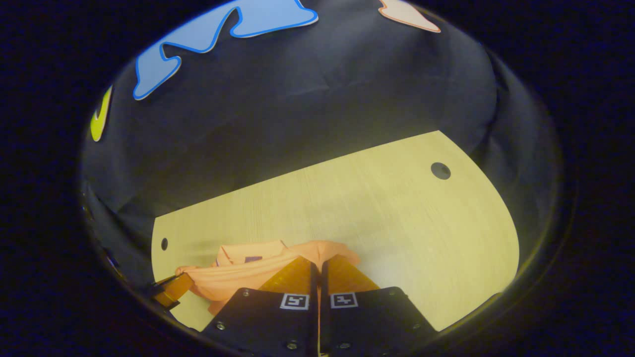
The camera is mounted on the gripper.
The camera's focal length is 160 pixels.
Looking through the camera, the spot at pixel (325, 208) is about 31.4 centimeters away.
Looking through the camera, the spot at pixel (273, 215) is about 32.6 centimeters away.
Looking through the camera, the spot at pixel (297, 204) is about 33.5 centimeters away.
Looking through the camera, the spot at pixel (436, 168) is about 30.7 centimeters away.
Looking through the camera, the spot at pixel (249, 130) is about 28.9 centimeters away.
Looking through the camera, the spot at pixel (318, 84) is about 24.9 centimeters away.
